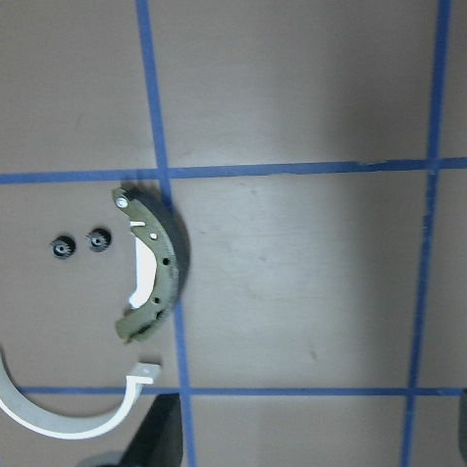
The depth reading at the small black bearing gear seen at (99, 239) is 47 cm.
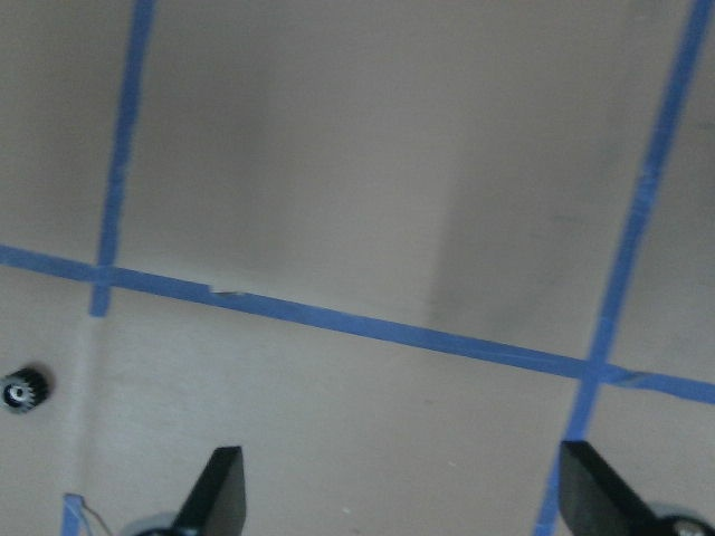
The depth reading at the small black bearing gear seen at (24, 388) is 27 cm.
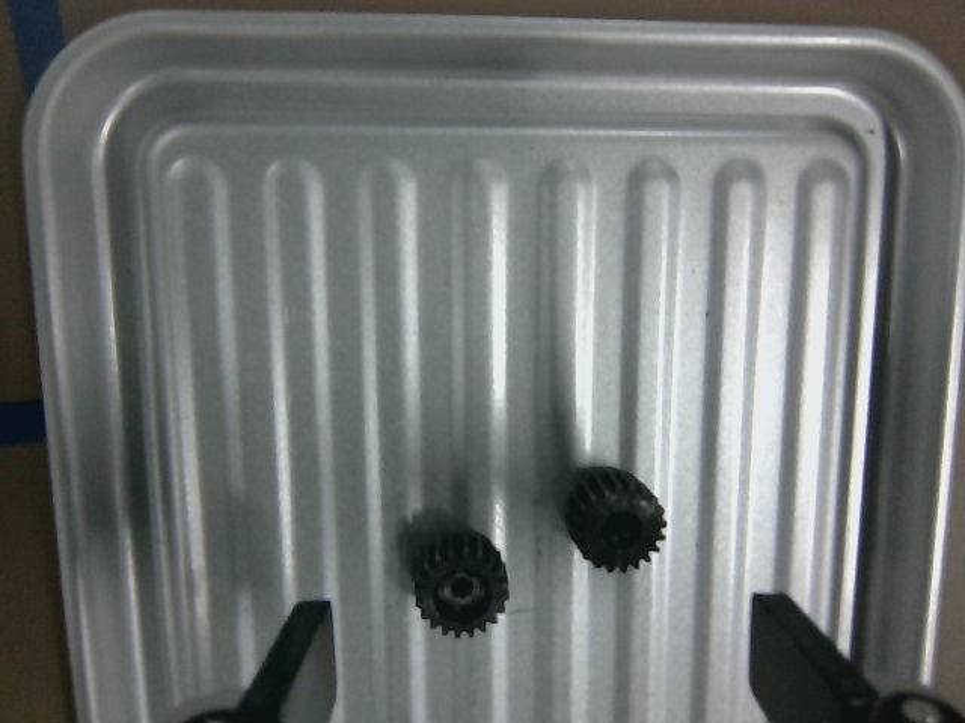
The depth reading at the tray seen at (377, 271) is 16 cm.
